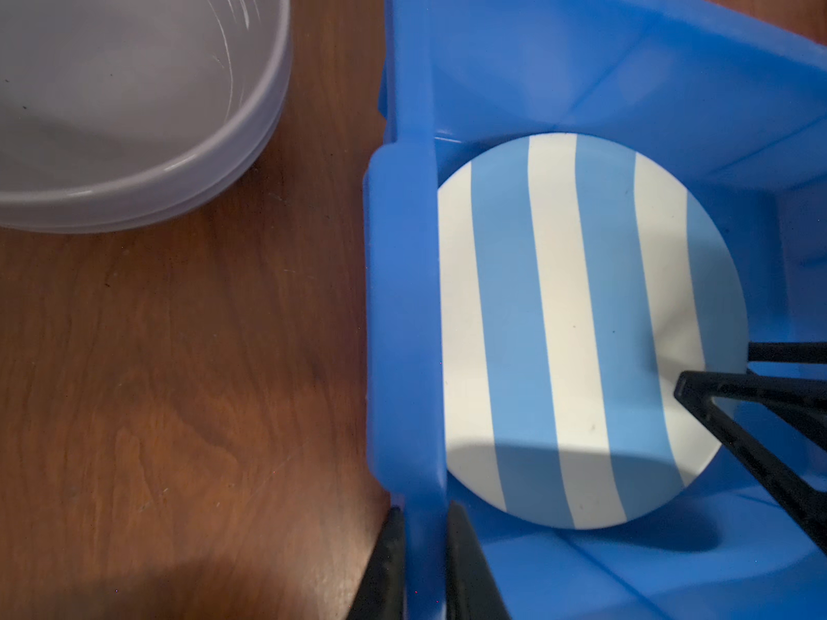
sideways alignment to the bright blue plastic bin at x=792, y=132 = Right by 0.219m.
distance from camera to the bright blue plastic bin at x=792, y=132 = 0.206m.
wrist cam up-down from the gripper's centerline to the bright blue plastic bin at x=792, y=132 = Up by 0.089m.
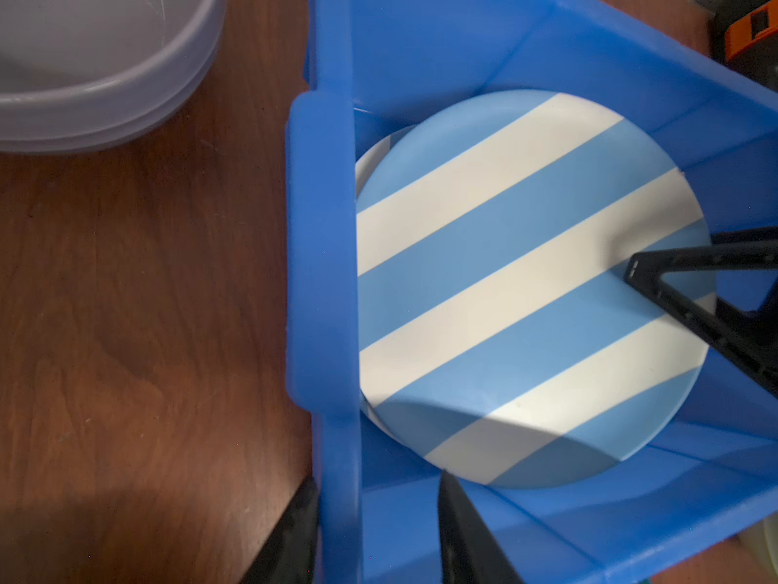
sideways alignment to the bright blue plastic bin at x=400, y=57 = Right by 0.012m.
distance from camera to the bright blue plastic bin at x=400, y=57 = 0.168m.
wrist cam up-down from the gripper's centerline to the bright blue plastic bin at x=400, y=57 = Up by 0.118m.
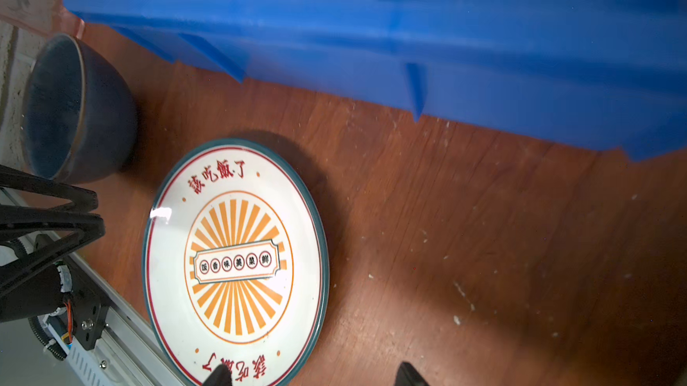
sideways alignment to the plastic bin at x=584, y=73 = Right by 0.074m.
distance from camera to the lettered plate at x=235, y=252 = 0.231m.
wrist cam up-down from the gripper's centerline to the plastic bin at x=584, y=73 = Up by 0.090m.
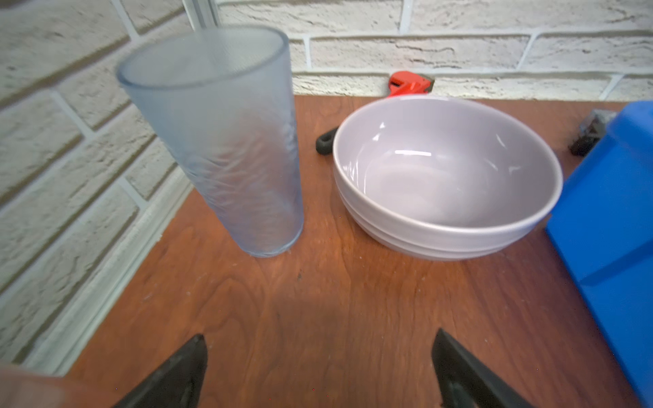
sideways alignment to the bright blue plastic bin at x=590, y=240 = Right by 0.191m.
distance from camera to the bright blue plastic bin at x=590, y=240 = 0.161m.
